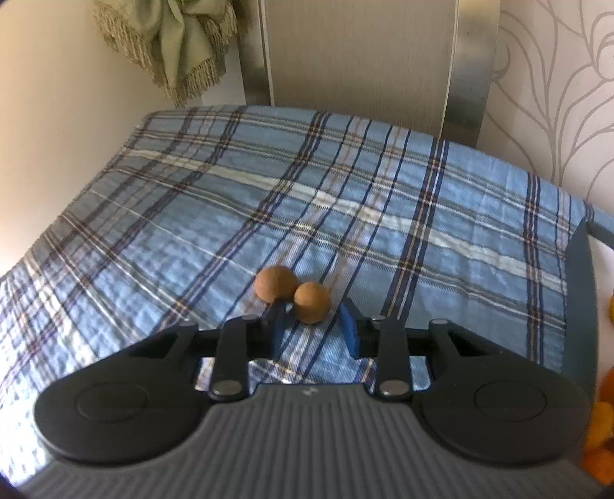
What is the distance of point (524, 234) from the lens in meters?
0.20

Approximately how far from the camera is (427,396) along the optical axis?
5.1 centimetres

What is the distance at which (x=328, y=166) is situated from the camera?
0.26m

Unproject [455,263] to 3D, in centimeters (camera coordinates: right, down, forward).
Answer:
(10.5, 2.0, 19.0)

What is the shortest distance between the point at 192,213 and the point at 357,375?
0.628 feet

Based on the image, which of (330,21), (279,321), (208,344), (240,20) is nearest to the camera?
(208,344)

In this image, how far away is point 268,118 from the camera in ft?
0.99

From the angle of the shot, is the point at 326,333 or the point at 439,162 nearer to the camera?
the point at 326,333

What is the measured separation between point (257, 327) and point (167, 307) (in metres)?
0.12

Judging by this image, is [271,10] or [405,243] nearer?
[405,243]

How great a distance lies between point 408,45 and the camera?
0.951 feet

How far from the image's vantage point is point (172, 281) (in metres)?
0.19

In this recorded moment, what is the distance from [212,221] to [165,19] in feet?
1.11

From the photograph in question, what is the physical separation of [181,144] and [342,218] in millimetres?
246

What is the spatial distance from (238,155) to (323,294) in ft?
0.66

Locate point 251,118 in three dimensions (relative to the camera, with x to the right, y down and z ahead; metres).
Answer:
(-0.069, -0.136, 0.308)

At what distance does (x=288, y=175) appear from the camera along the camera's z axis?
264 mm

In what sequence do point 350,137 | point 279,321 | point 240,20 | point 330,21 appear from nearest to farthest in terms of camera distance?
point 279,321 < point 350,137 < point 330,21 < point 240,20

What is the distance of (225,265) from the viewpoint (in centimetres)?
19.6

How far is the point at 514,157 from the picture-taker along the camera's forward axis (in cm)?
35.0

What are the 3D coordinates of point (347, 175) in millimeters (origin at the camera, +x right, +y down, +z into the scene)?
(33, -55, 255)

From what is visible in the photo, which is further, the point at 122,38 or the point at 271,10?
the point at 271,10

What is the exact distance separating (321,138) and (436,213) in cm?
13.5
